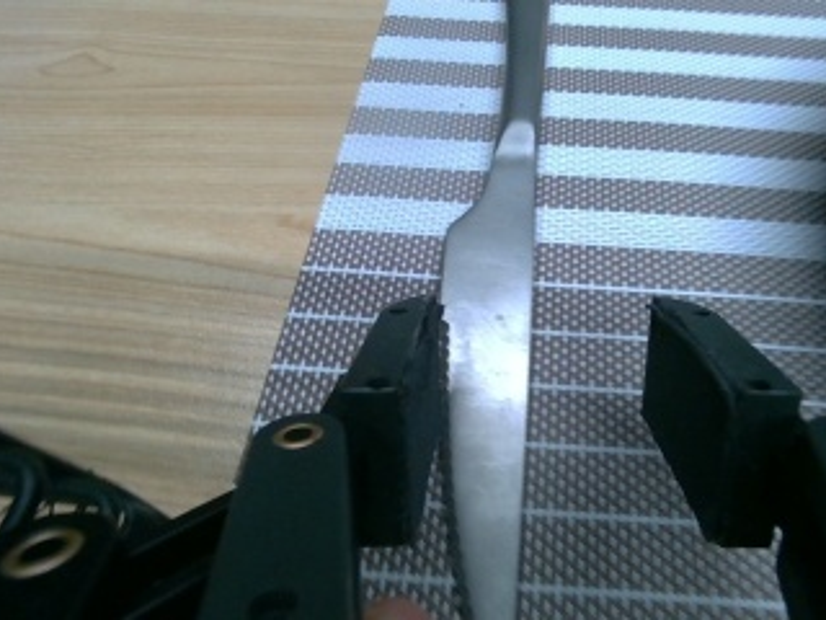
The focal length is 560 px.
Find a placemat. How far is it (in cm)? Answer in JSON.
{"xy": [718, 166], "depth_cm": 14.9}
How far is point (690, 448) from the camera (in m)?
0.08
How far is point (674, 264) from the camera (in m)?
0.13
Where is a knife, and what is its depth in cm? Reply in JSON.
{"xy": [491, 298], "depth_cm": 12.6}
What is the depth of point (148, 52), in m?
0.17
